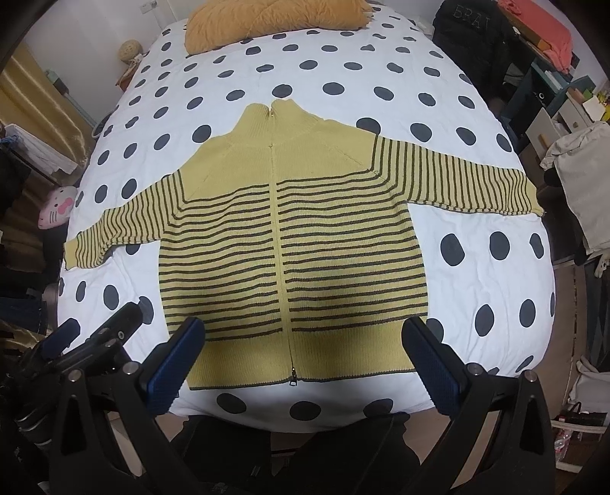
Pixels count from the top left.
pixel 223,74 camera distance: 0.66 m.
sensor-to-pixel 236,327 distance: 0.41 m.
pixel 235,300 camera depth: 0.43 m.
